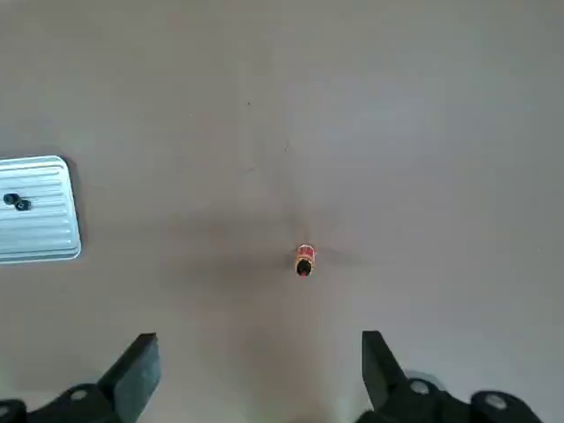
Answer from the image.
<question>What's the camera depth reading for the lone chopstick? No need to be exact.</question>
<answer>I don't see a lone chopstick.</answer>
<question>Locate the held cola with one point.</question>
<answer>I don't see the held cola anywhere in the frame.</answer>
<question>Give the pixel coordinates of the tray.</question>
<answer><37, 219></answer>
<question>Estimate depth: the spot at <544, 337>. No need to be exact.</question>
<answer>About 61 cm.</answer>
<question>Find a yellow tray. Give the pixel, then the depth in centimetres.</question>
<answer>I can't see the yellow tray here.</answer>
